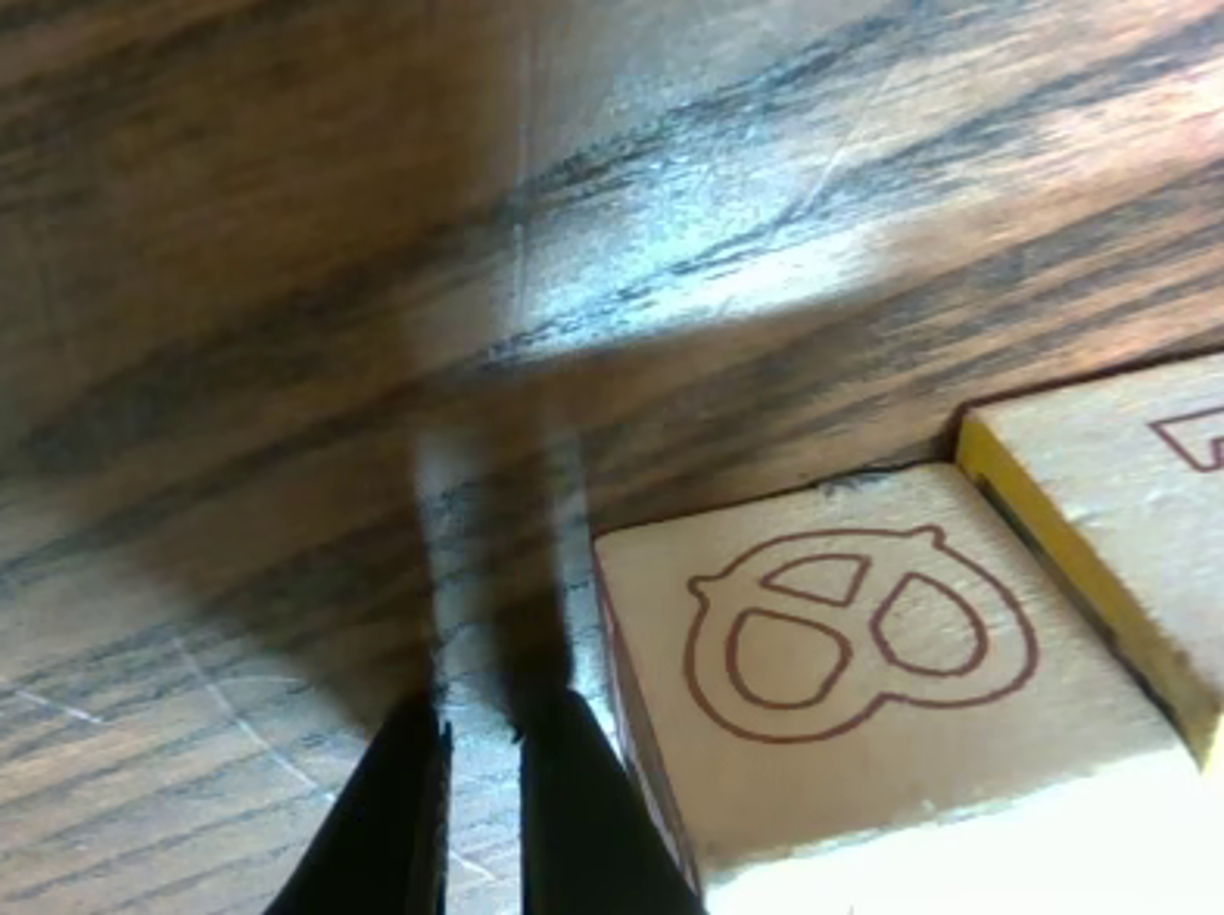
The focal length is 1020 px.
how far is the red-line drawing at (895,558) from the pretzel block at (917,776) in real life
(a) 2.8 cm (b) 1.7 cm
b
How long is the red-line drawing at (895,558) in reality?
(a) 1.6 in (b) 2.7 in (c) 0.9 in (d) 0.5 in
c
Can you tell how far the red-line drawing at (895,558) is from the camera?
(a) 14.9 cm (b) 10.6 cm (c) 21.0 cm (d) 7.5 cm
d
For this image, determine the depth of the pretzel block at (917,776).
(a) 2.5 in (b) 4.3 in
a
